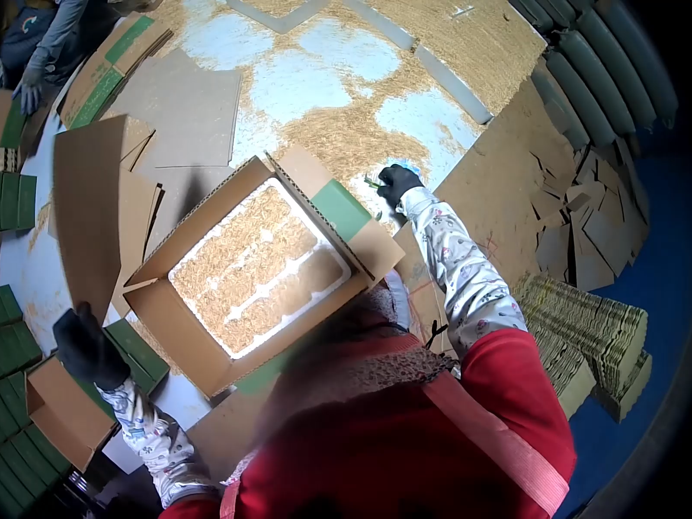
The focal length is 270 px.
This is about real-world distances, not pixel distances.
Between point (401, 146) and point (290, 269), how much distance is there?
1.191 feet

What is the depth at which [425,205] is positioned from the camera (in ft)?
1.44

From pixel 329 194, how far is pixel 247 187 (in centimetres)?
14.9

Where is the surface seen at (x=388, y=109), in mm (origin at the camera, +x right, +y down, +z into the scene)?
(104, -334, 526)

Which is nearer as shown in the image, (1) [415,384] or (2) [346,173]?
(1) [415,384]

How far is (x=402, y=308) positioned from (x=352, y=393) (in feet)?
1.16

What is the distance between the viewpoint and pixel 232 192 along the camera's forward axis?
0.35 metres

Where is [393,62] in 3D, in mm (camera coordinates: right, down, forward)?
(132, -473, 512)

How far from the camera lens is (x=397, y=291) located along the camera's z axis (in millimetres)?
608

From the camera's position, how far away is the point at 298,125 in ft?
1.66

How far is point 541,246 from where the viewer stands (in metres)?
1.41

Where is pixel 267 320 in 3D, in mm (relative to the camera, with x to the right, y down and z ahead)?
(-116, 92, 380)

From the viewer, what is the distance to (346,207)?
17.83 inches

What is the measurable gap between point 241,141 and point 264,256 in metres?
0.30

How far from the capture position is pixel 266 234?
36.3 cm

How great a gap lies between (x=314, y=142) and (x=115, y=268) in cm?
43.1

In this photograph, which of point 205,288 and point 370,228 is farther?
point 370,228

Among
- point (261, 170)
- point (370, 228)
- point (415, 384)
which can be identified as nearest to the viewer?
point (415, 384)

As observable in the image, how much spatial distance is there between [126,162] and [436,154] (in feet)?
2.42

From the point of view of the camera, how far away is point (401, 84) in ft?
1.69

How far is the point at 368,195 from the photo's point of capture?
541mm

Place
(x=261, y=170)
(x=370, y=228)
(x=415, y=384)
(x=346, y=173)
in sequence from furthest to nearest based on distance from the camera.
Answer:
(x=346, y=173) → (x=370, y=228) → (x=261, y=170) → (x=415, y=384)

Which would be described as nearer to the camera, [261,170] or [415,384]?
[415,384]
